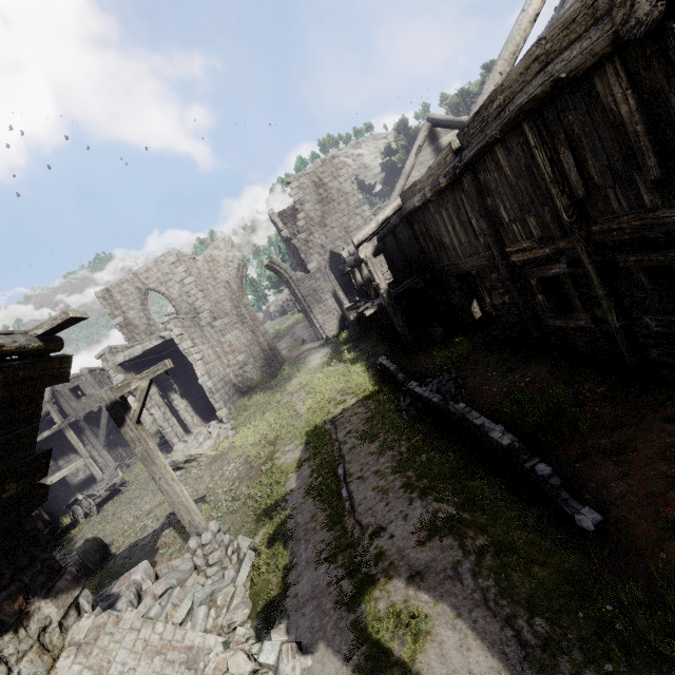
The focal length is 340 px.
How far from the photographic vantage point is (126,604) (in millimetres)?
6664

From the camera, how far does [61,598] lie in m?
5.14

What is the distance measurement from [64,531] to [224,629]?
1815cm

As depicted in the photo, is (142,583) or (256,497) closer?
(142,583)

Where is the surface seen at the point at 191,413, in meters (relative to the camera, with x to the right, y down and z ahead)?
(-9.49, 4.97, 21.92)

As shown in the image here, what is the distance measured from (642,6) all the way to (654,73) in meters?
0.71

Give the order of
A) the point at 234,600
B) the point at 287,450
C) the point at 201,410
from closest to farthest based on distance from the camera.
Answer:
the point at 234,600 < the point at 287,450 < the point at 201,410

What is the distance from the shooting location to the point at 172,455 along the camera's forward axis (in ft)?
50.2

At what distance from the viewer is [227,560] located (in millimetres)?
6965

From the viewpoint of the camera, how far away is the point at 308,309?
24125mm

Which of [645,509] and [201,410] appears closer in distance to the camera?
[645,509]

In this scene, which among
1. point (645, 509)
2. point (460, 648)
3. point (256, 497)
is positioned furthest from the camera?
point (256, 497)

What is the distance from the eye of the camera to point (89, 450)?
80.2 ft

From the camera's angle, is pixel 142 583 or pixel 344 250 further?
pixel 344 250

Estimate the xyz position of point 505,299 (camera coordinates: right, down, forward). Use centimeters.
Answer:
(465, -106, 933)

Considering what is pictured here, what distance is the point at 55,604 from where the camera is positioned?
16.4ft

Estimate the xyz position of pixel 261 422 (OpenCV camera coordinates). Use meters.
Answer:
(-3.47, 3.85, 15.30)

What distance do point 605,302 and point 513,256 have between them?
2.41 metres

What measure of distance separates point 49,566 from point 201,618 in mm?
2658

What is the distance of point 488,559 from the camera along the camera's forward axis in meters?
4.61

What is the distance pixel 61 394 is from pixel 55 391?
44 cm

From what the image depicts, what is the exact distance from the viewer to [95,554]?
38.0 feet

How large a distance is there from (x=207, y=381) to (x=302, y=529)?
1296cm
